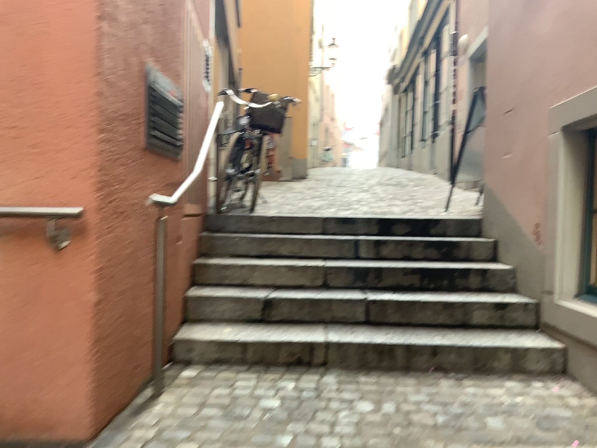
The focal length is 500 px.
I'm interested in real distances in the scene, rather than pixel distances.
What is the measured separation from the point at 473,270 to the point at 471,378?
1082mm

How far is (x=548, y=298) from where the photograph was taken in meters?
2.84

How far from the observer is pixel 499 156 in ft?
11.7

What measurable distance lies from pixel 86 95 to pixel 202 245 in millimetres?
2029

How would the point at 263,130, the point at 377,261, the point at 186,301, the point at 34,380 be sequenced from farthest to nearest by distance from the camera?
the point at 263,130 > the point at 377,261 > the point at 186,301 > the point at 34,380

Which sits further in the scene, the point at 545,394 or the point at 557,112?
the point at 557,112

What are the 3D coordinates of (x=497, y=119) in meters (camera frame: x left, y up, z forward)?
(-1.49, 0.77, 3.66)

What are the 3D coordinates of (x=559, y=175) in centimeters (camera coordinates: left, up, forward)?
(-147, 27, 275)

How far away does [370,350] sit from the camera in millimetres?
2717

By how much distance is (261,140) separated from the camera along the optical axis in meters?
4.63

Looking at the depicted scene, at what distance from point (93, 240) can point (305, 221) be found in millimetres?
2271

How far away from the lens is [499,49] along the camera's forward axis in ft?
11.9

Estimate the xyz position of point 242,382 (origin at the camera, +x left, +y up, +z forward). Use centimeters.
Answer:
(24, -75, 237)

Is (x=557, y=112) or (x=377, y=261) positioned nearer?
(x=557, y=112)

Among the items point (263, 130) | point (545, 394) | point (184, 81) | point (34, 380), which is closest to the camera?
point (34, 380)

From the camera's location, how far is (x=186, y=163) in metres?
3.15

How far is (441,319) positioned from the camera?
9.90 ft

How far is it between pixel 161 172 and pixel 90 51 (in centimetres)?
79

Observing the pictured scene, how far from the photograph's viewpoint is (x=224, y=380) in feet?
7.85

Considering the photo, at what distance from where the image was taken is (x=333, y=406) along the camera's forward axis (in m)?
2.15

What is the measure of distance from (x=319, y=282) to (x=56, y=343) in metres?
1.84

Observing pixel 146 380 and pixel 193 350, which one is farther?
pixel 193 350

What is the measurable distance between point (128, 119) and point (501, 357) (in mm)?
2201
